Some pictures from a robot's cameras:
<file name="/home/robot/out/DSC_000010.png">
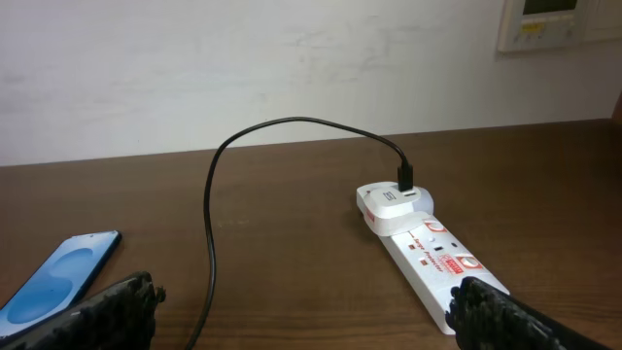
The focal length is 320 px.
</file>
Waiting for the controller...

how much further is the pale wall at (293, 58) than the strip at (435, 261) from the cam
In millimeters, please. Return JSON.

{"answer_mm": 259}

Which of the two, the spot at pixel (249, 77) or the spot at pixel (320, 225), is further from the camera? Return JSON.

{"answer": "spot at pixel (249, 77)"}

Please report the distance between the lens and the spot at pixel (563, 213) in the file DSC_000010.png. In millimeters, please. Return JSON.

{"answer_mm": 361}

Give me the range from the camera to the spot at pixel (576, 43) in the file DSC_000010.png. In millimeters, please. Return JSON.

{"answer_mm": 520}

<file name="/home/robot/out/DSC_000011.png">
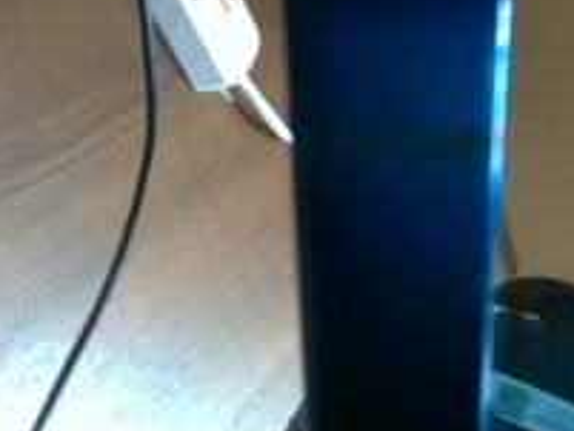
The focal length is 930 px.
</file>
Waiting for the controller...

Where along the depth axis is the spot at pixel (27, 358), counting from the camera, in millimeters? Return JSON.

{"answer_mm": 455}

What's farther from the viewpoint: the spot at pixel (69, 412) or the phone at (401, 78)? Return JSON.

{"answer": "spot at pixel (69, 412)"}

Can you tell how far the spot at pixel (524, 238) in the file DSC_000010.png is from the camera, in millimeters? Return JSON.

{"answer_mm": 332}

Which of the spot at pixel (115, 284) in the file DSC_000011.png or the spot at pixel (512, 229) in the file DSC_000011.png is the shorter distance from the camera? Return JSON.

{"answer": "spot at pixel (115, 284) in the file DSC_000011.png"}

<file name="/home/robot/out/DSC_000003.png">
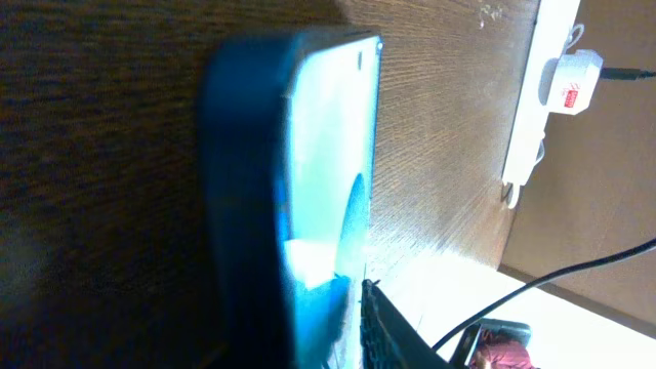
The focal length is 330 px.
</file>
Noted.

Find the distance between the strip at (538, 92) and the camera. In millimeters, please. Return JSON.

{"answer_mm": 328}

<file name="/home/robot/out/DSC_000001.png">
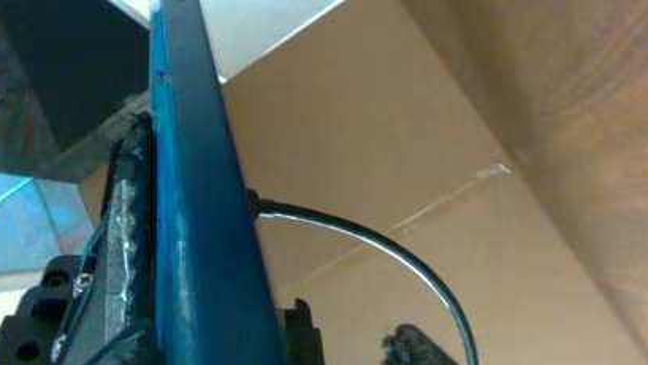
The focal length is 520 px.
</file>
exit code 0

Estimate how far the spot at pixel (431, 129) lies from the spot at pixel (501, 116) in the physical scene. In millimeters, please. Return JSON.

{"answer_mm": 141}

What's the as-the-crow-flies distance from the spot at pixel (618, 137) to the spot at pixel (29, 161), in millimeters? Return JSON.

{"answer_mm": 938}

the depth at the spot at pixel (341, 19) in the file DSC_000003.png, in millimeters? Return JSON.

{"answer_mm": 84}

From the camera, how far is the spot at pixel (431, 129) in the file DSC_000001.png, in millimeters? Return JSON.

{"answer_mm": 885}

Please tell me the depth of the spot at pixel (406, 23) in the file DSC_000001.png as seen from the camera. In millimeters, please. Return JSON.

{"answer_mm": 908}

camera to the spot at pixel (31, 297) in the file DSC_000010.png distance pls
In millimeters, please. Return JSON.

{"answer_mm": 319}

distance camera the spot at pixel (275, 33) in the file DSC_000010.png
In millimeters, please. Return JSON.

{"answer_mm": 526}

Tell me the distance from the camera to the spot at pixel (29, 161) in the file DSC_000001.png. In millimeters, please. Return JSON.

{"answer_mm": 931}

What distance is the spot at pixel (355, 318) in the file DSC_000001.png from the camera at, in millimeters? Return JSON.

{"answer_mm": 873}

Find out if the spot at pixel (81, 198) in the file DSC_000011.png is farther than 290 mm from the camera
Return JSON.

{"answer": true}

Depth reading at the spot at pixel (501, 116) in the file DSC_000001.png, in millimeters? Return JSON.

{"answer_mm": 766}

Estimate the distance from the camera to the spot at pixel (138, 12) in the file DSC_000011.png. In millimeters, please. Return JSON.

{"answer_mm": 544}

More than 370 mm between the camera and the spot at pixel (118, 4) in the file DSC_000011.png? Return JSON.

{"answer": true}

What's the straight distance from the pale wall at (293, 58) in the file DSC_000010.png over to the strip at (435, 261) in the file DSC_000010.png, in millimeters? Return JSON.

{"answer_mm": 407}

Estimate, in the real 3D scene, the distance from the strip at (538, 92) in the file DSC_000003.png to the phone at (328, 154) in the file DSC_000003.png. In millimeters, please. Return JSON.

{"answer_mm": 342}

